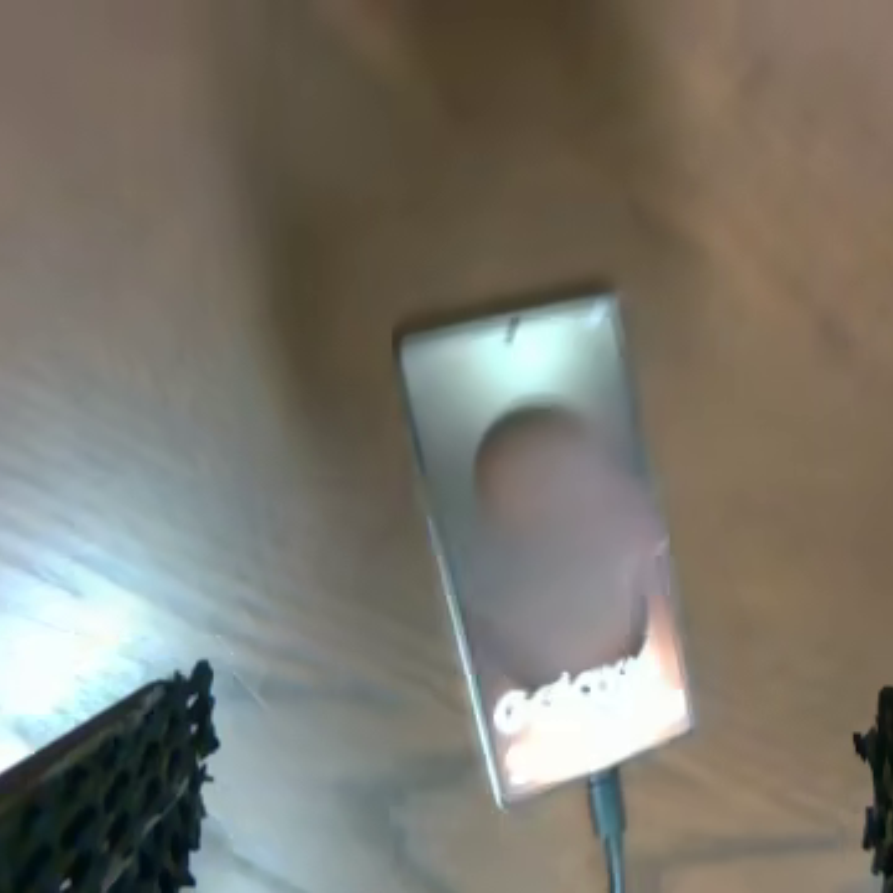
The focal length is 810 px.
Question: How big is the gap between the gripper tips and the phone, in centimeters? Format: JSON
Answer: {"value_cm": 17.6}

